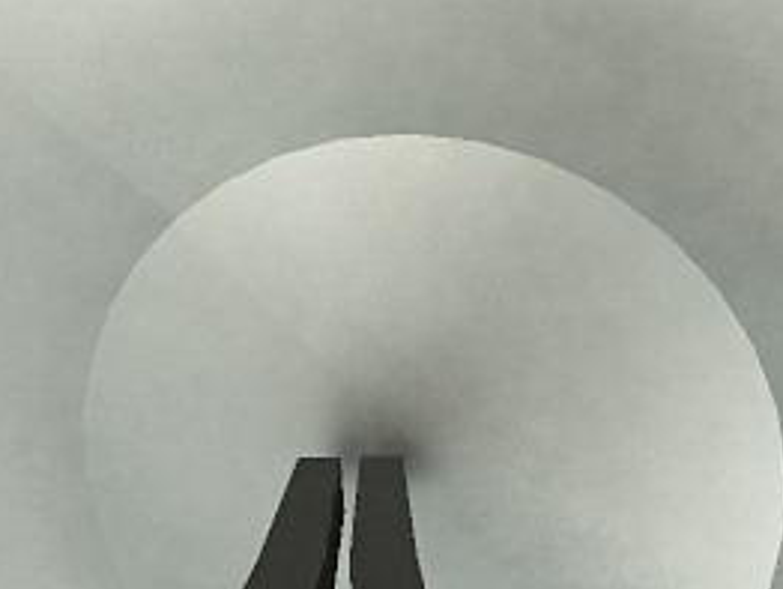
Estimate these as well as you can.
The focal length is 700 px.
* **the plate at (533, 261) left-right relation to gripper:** Right.
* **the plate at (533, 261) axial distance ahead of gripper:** 0.009 m.
